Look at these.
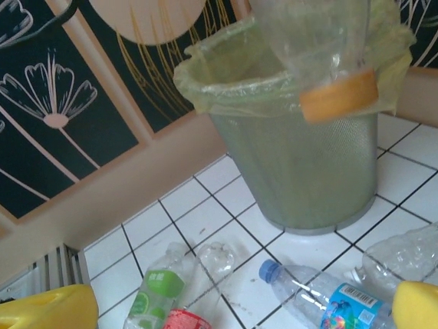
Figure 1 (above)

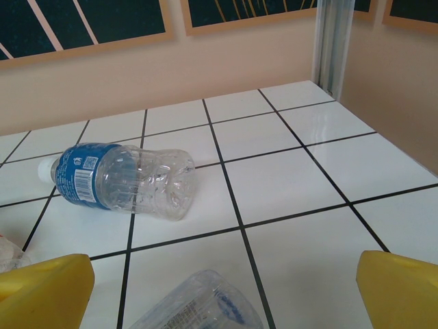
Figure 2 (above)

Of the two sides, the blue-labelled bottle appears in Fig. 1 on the right.
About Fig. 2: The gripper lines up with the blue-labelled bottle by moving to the left.
